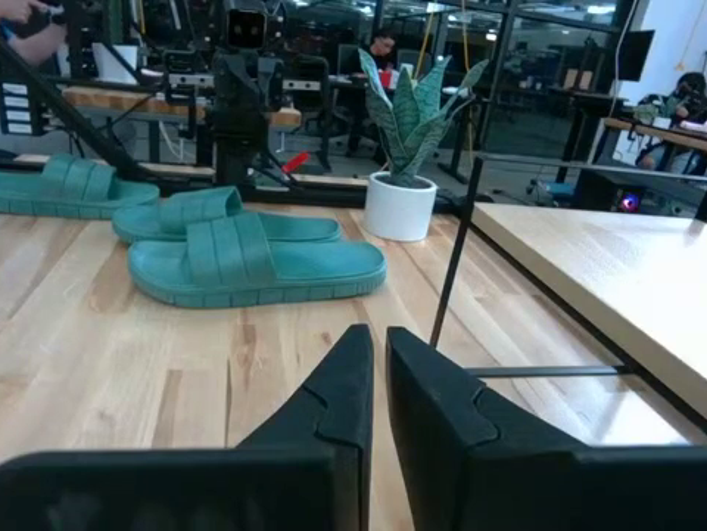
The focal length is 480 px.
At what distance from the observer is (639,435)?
0.36 metres

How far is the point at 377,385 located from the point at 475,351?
0.368 feet

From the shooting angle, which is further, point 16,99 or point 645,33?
point 645,33

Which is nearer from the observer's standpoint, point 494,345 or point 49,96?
point 494,345

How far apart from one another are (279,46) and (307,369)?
38.2 cm

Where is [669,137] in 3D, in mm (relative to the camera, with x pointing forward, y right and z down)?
(3015, 1977, -798)

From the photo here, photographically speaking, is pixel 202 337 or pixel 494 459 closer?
pixel 494 459

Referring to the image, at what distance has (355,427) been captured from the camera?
0.06 meters

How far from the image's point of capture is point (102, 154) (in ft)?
2.16

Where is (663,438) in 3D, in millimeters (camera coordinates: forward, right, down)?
(366, 234, 131)

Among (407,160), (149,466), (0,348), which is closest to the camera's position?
(149,466)

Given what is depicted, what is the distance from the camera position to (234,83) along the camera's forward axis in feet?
1.70

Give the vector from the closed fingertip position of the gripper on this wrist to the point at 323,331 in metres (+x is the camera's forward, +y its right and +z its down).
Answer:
(0.327, -0.036, 0.042)

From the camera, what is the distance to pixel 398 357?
9.2cm

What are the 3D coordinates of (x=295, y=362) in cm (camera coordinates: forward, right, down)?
(38.9, -4.7, 7.8)

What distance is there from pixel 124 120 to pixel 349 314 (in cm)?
147.8

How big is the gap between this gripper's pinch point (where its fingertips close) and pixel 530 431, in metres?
0.05

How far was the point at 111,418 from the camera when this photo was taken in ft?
1.00

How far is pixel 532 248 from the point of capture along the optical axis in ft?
0.88

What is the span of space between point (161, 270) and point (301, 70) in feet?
0.99

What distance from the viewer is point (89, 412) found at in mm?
307

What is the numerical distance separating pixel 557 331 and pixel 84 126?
0.64 metres

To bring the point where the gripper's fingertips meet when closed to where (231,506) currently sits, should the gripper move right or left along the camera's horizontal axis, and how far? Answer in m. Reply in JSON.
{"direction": "left", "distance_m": 0.017}

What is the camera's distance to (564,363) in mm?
441

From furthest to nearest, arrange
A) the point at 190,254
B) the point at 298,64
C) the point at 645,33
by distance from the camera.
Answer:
the point at 645,33 > the point at 298,64 > the point at 190,254

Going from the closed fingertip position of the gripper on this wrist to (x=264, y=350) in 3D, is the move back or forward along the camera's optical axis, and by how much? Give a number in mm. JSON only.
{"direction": "forward", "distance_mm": 286}

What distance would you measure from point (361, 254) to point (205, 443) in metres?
0.27
